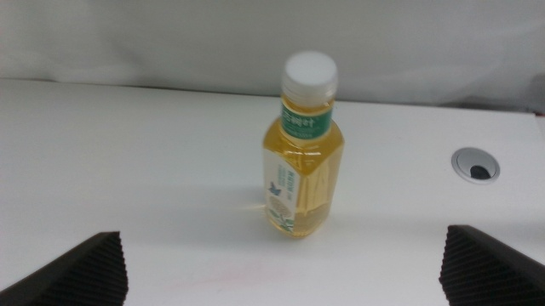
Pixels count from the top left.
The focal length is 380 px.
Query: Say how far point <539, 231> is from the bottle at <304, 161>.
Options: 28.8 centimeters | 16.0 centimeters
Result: 28.8 centimeters
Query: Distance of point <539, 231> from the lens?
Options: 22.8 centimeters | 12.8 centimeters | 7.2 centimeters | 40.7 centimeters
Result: 40.7 centimeters
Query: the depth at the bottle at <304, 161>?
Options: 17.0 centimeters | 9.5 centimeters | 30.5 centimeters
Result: 30.5 centimeters
